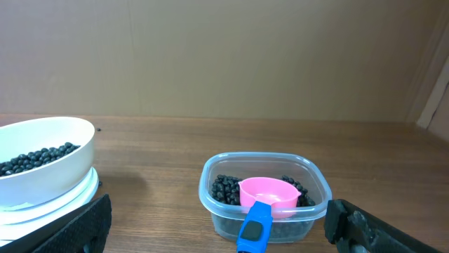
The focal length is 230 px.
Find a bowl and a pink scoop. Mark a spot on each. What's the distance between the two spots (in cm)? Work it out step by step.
Bowl: pixel (30, 187), depth ≈ 25.8 cm
Pink scoop: pixel (270, 190), depth ≈ 29.9 cm
Difference in the image plane ≈ 28.3 cm
Depth difference = 29.9 − 25.8 = 4.1 cm
Total distance = √(difference in the image plane² + depth difference²) = √(28.3² + 4.1²) = 28.6 cm
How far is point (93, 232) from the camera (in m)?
0.082
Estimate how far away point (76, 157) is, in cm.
29.7
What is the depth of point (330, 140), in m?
0.535
